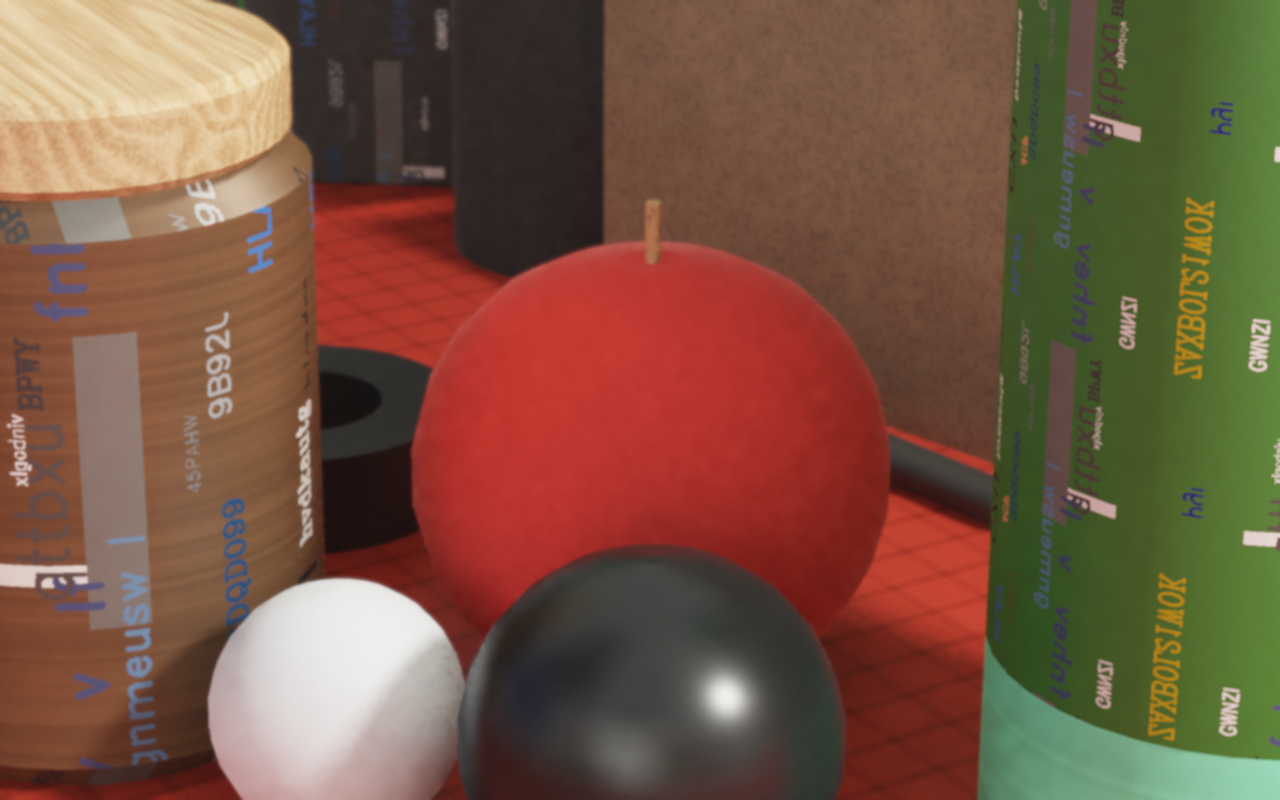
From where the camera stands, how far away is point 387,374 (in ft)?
2.090

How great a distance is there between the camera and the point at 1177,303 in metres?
0.426

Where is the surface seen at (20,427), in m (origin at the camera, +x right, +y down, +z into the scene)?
(-0.093, 0.004, 0.491)

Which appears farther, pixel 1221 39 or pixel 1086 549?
pixel 1086 549

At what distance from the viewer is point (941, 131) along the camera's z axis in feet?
2.077

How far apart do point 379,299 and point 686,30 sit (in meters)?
0.105

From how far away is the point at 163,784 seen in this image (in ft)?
1.706

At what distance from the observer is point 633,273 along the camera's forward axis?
1.732 ft

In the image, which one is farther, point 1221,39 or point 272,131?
point 272,131

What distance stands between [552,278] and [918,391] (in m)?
0.144

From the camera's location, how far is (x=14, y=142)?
47.7 centimetres

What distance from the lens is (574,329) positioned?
1.699 feet

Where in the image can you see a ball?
(337, 697)

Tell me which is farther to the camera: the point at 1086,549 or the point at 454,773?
the point at 454,773

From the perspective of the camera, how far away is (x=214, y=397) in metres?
0.499

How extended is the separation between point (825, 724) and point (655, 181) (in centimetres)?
25.2

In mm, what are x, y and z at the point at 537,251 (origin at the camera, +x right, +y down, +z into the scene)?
(-23, -34, 741)

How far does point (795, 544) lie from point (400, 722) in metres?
0.072
